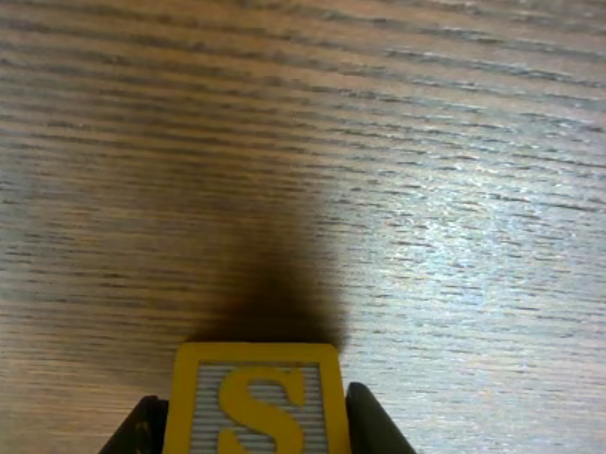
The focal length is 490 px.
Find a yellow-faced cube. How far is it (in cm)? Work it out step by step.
Pixel: (258, 451)
Edges: (167, 429), (347, 429)
Apparent span = 347 - 167 = 180 px
True span ≈ 3.0 cm
Distance = focal length × true span / apparent span = 490 × 3.0 / 180 = 8.2 cm
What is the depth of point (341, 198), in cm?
7.0
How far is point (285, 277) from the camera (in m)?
0.081
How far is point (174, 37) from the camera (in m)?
0.055
